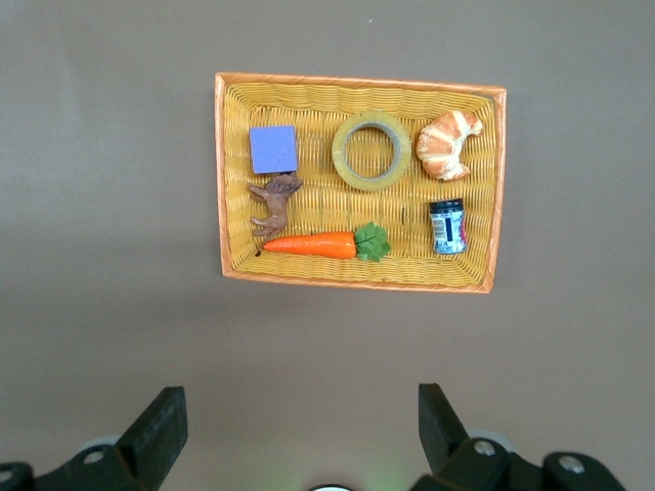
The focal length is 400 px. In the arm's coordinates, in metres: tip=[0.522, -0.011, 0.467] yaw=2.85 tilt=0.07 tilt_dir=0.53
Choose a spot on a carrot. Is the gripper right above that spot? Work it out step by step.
Carrot: at (329, 244)
Going straight down, the gripper lands at: (333, 238)
Error right in the image ≈ -0.007 m
Error up in the image ≈ -0.009 m
Image right, in the arm's axes = (cos(yaw), sin(yaw)) = (cos(2.85), sin(2.85)) = (-0.958, 0.287)
Image up, in the arm's axes = (-sin(yaw), cos(yaw)) = (-0.287, -0.958)
Move = error right × image right + error up × image up = -0.007 × (-0.958, 0.287) + (-0.009) × (-0.287, -0.958) = (0.009, 0.007) m
Goal = tip + move = (0.522, -0.011) + (0.009, 0.007) = (0.531, -0.004) m
Length of the move = √(0.009² + 0.007²) = 0.011 m
Lined up (within 0.02 m)? 0.011 < 0.02, so yes
